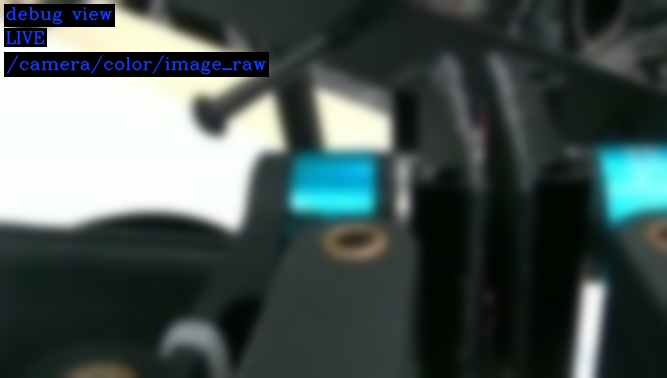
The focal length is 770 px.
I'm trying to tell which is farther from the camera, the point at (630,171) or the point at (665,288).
point at (630,171)
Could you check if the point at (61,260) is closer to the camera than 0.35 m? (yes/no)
Yes
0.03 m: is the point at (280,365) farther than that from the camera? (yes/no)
Yes
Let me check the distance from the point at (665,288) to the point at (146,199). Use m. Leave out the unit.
0.377
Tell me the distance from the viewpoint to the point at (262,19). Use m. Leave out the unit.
0.189
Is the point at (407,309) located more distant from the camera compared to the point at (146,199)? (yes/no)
No
